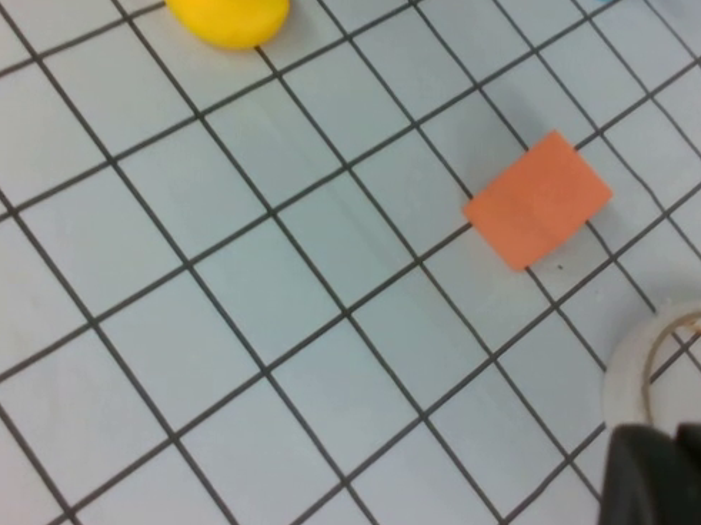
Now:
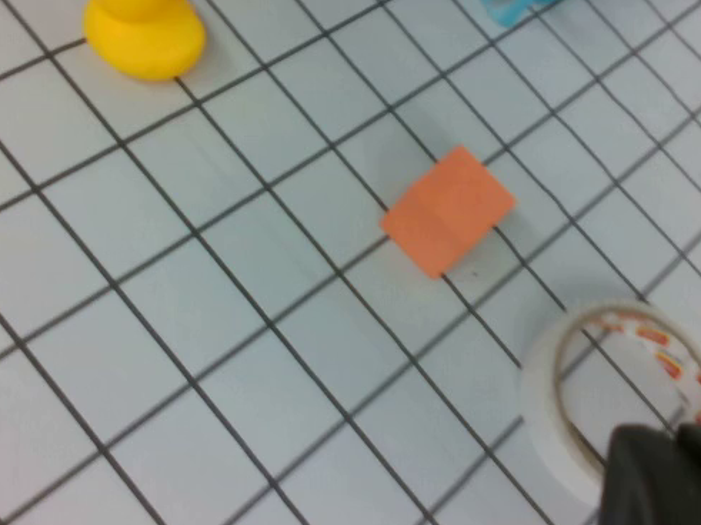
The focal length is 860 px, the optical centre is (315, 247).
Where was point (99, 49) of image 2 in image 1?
[179, 14]
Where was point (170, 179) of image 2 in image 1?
[248, 155]
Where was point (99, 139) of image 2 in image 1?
[176, 110]
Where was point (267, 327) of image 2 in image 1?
[343, 316]
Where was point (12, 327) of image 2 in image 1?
[85, 305]
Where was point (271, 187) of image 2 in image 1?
[351, 167]
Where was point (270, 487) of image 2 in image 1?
[341, 485]
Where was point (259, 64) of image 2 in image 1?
[342, 35]
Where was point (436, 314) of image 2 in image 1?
[518, 309]
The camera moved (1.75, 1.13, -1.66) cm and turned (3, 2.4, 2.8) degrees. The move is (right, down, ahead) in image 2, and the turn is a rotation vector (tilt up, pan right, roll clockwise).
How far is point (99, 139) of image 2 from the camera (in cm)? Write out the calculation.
Match in image 1: (176, 110)
Lens distortion: small
With the camera's turn undone = (176, 110) rotated by (-3, -2.4, -2.8) degrees = (134, 163)
Shift in x = 134 - 99 = 35 px
Pixels from centre = 134 - 315 = -181 px
Depth = (focal length * move right - pixels from centre * move ahead) / shift = (860 * 1.75 - (-181) * (-1.66)) / 35 = (1505 - 300.46) / 35 = 1204.54 / 35 = 34.4 cm
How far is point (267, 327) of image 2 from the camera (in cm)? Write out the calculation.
Match in image 1: (343, 316)
Lens distortion: small
With the camera's turn undone = (343, 316) rotated by (-3, -2.4, -2.8) degrees = (311, 361)
Shift in x = 311 - 267 = 44 px
Pixels from centre = 311 - 315 = -4 px
Depth = (focal length * move right - pixels from centre * move ahead) / shift = (860 * 1.75 - (-4) * (-1.66)) / 44 = (1505 - 6.64) / 44 = 1498.36 / 44 = 34.1 cm
